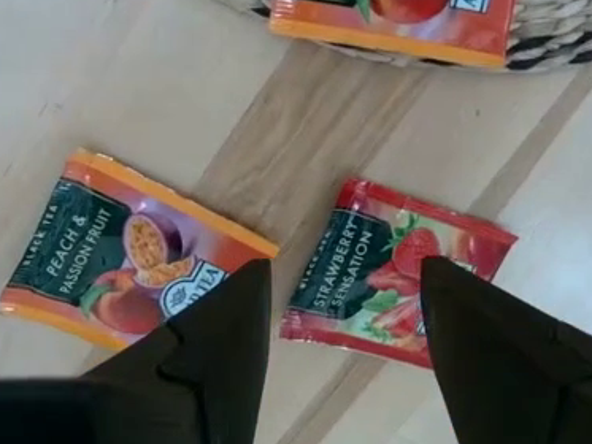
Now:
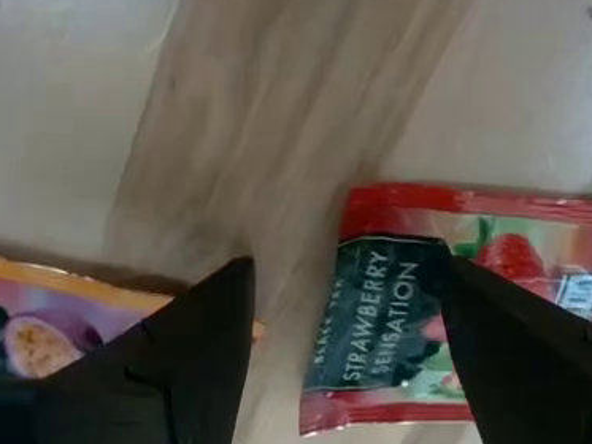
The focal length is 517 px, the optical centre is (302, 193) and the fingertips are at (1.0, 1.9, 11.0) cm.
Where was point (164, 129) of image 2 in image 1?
[253, 124]
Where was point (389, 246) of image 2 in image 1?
[358, 219]
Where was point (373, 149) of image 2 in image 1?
[360, 160]
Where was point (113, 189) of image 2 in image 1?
[214, 152]
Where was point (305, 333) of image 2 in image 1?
[299, 266]
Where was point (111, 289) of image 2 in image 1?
[197, 209]
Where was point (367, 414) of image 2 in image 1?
[322, 336]
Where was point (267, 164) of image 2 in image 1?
[302, 155]
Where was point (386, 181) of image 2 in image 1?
[364, 179]
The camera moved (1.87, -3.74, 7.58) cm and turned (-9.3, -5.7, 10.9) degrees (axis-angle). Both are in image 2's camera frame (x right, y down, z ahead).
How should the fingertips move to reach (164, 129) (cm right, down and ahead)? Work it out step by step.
In image 1: (253, 124)
Lens distortion: small
Corrected for the turn = (253, 124) rotated by (9.3, 5.7, -10.9) degrees = (283, 43)
Disparity in x = 283 - 164 = 119 px
Pixels from centre = 283 - 302 = -19 px
Depth = (focal length * move right - pixels from centre * move ahead) / disparity = (517 * 1.87 - (-19) * 7.58) / 119 = (966.79 - (-144.02)) / 119 = 1110.81 / 119 = 9.3 cm
Right of the camera = (x - centre x) * depth / focal length = (164 - 302) * 9.3 / 517 = -2.5 cm
Down from the camera = (y - centre y) * depth / focal length = (129 - 193) * 9.3 / 517 = -1.2 cm
From the fingertips = (right, down, depth) - fingertips = (-2.5, -1.2, 9.3) - (1.0, 1.9, 11.0) = (-3.5, -3.1, -1.7) cm
Between the fingers? no
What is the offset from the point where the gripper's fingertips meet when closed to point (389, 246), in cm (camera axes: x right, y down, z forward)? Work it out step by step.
In image 1: (358, 219)
Lens distortion: small
Corrected for the turn = (358, 219) rotated by (9.3, 5.7, -10.9) degrees = (407, 119)
Disparity in y = 119 - 246 = -127 px
Pixels from centre = 119 - 193 = -74 px
Depth = (focal length * move down - pixels from centre * move ahead) / disparity = (517 * (-3.74) - (-74) * 7.58) / (-127) = (-1933.58 - (-560.92)) / (-127) = -1372.66 / (-127) = 10.8 cm
Right of the camera = (x - centre x) * depth / focal length = (389 - 302) * 10.8 / 517 = 1.8 cm
Down from the camera = (y - centre y) * depth / focal length = (246 - 193) * 10.8 / 517 = 1.1 cm
From the fingertips = (right, down, depth) - fingertips = (1.8, 1.1, 10.8) - (1.0, 1.9, 11.0) = (0.8, -0.8, -0.2) cm
Between the fingers? yes
